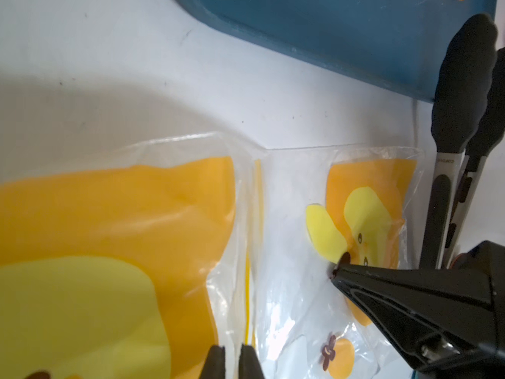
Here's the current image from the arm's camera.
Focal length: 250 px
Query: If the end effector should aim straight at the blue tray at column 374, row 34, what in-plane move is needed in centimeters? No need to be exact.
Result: 9 to the right; 11 up
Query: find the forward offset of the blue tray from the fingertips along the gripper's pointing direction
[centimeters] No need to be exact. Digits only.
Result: 13
